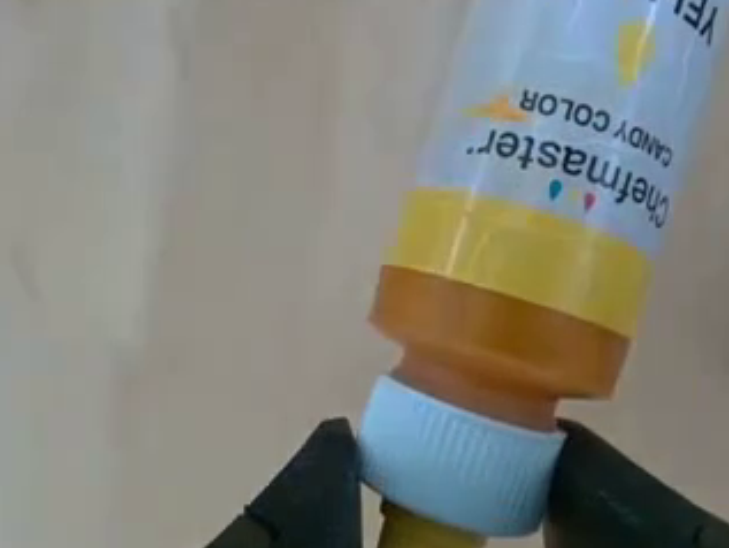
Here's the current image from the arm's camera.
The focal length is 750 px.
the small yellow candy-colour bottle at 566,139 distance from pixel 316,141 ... 13.4 centimetres
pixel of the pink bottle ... No pink bottle visible
